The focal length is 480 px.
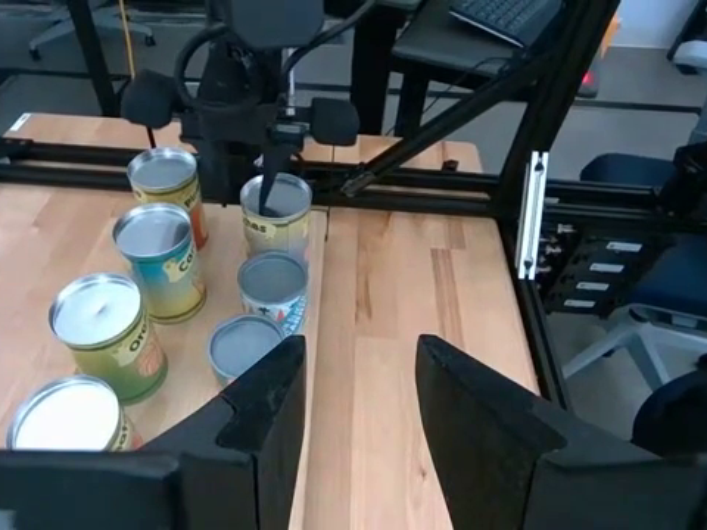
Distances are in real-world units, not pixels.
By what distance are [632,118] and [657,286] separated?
1.977 meters

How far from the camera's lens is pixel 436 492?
0.419m

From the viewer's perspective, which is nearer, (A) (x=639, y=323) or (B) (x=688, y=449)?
(B) (x=688, y=449)

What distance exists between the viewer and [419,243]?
62.5 cm

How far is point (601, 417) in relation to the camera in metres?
1.389

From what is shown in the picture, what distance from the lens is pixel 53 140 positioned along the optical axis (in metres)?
0.696

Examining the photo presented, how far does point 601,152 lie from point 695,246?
142.7 cm

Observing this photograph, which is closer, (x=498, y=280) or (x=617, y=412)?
(x=498, y=280)

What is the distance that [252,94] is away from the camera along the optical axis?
33.4 centimetres

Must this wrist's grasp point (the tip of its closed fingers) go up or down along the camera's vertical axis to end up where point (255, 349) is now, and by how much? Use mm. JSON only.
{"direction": "down", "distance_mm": 50}

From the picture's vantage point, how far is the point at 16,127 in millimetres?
711

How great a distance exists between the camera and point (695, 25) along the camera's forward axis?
9.865ft

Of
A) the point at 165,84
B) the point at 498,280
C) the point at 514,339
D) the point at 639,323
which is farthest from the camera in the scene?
the point at 639,323

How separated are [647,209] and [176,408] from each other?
0.654 metres

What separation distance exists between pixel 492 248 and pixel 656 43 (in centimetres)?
329.9

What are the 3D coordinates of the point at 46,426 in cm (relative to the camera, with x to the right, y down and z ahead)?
(-19.2, 10.1, 28.0)

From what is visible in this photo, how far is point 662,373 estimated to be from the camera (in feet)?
4.351

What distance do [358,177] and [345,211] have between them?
0.054 meters

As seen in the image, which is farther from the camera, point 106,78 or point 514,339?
point 106,78

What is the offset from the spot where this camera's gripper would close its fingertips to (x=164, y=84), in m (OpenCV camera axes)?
(-0.150, -0.162, 0.253)

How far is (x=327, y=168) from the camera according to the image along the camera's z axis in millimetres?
672

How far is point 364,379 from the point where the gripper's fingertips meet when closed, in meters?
0.387

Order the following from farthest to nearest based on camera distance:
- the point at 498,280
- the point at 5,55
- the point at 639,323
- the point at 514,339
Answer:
the point at 5,55 → the point at 639,323 → the point at 498,280 → the point at 514,339

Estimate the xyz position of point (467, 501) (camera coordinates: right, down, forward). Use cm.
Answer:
(1.9, 3.9, 8.0)

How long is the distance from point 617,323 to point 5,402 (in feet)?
5.010

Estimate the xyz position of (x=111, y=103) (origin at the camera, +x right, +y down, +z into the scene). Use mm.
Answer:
(-1107, -737, 2089)

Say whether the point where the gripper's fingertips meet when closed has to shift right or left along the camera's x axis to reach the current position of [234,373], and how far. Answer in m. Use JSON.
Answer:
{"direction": "left", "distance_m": 0.096}
